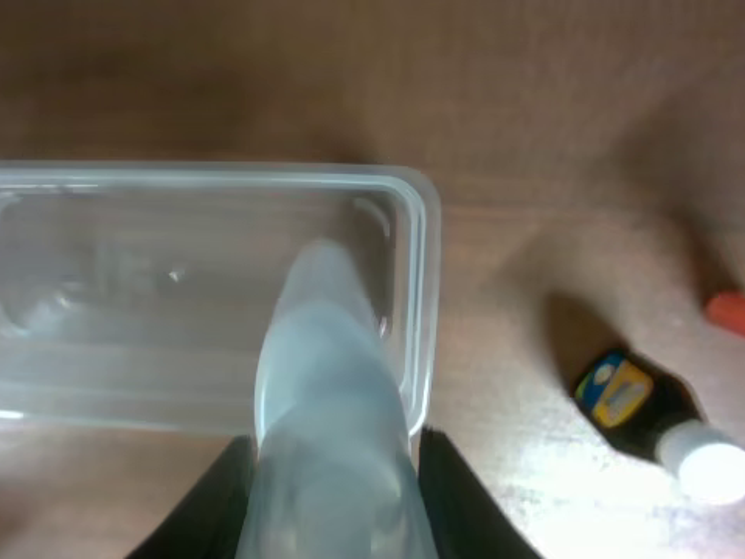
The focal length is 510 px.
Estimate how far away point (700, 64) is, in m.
0.295
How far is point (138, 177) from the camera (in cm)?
33.8
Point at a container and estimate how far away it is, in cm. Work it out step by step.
Pixel: (75, 281)
Edge pixels: (131, 165), (131, 424)
Size in the image = 424 - 165 = 259 px
Actual size: about 18.8 cm
Distance = focal length * actual size / size in the image = 510 * 18.8 / 259 = 37.0 cm
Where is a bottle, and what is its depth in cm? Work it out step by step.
Pixel: (634, 398)
Edge pixels: (649, 460), (691, 395)
Size in the image = sqrt((691 - 649)^2 + (460 - 395)^2) = 77 px
Actual size: about 4.1 cm
Distance = focal length * actual size / size in the image = 510 * 4.1 / 77 = 27.2 cm
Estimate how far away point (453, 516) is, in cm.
6.8
